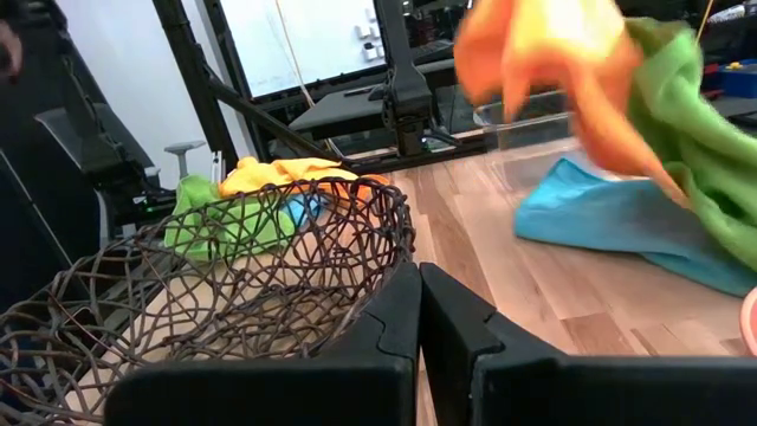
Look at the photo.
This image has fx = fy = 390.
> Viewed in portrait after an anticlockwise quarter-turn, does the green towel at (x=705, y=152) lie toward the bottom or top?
top
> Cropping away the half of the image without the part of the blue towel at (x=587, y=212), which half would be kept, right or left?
right
